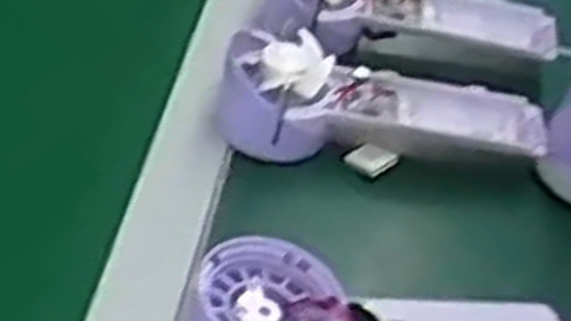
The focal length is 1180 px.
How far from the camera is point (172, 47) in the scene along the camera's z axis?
0.66 meters

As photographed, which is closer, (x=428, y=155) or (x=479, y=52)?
(x=428, y=155)

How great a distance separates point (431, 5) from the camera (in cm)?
70.3

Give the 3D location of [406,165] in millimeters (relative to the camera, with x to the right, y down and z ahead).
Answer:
(64, 3, 638)

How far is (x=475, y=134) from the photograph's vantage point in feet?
2.09

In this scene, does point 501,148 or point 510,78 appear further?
point 510,78

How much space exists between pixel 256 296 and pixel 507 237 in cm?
20.5

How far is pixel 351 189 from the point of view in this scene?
2.100ft

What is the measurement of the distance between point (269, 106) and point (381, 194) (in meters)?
0.08

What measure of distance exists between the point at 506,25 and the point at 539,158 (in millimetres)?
107

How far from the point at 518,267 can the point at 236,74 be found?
0.19 meters

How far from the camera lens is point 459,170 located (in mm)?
642

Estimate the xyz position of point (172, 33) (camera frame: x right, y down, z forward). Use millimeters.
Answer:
(-63, -71, 651)

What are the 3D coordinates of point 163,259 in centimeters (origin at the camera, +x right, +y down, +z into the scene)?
(-6.3, 5.1, 60.7)

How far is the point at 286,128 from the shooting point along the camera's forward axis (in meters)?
0.62

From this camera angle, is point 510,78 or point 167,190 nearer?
point 167,190

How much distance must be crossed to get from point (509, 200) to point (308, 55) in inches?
5.25

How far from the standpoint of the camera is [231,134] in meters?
0.62

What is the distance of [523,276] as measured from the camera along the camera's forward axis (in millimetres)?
653

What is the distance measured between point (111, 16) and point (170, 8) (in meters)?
0.04

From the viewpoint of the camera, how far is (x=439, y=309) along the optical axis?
1.730 ft
